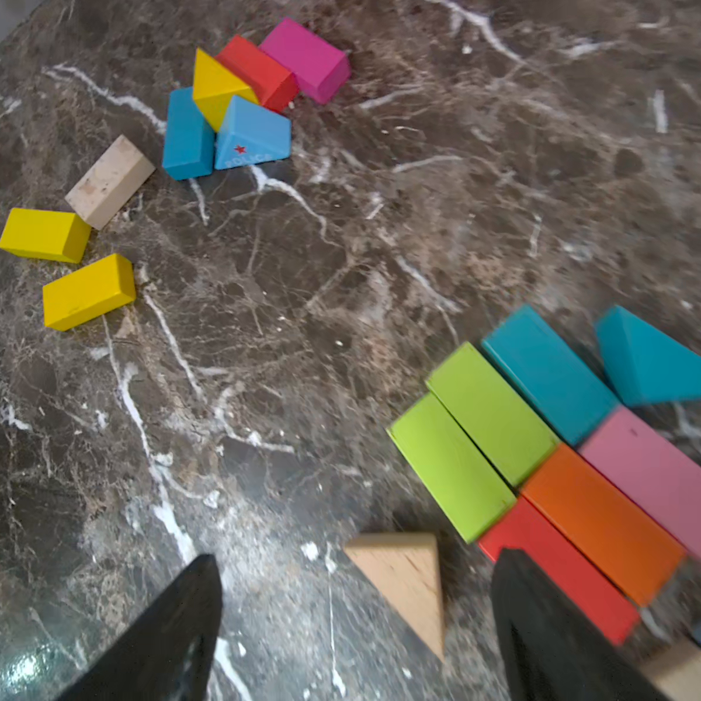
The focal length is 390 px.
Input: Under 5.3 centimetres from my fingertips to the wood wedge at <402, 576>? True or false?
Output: false
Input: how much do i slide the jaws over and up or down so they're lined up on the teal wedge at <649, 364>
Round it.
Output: right by 12 centimetres, up by 1 centimetre
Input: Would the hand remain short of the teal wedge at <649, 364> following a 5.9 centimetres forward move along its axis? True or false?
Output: true
